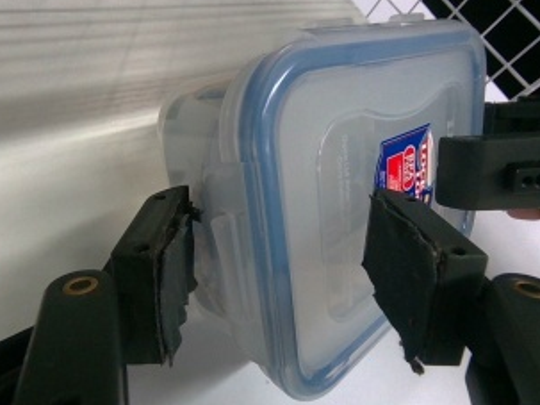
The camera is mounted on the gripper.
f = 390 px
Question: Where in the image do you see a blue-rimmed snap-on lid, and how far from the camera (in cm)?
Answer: <348, 186>, 10.7 cm

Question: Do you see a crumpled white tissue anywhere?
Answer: no

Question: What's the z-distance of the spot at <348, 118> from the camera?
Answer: 10.1 cm

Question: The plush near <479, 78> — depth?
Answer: not visible

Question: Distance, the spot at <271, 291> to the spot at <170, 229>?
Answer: 2.7 cm

